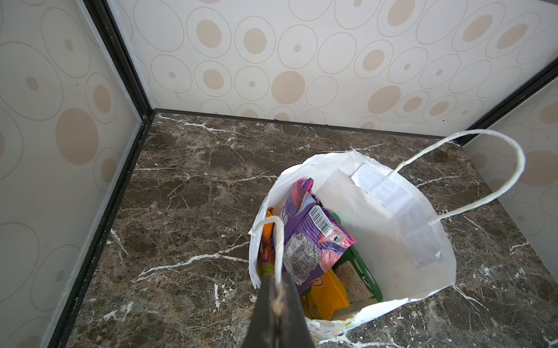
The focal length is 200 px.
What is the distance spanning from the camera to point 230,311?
14.44 inches

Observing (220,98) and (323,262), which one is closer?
(323,262)

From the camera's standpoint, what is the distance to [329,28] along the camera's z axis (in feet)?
1.59

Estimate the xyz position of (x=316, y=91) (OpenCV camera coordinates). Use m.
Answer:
(0.125, -0.245, 0.623)

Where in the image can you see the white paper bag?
(380, 241)

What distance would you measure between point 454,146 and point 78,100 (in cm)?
115.2

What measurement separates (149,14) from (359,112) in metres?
0.65

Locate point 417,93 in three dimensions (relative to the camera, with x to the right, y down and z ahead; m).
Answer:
(0.469, -0.251, 0.649)

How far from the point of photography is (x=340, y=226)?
227 mm

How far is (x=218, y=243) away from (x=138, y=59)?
0.49m

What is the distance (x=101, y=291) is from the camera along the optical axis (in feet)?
1.15

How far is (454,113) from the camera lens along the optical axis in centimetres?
72.6

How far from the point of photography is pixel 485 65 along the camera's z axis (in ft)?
1.91

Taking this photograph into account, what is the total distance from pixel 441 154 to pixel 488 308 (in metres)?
0.47

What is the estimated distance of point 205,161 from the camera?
0.53 metres

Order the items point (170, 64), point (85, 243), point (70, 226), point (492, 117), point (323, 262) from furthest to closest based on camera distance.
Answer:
point (492, 117) → point (170, 64) → point (85, 243) → point (70, 226) → point (323, 262)

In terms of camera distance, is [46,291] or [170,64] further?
[170,64]

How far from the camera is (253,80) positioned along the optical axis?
22.76 inches
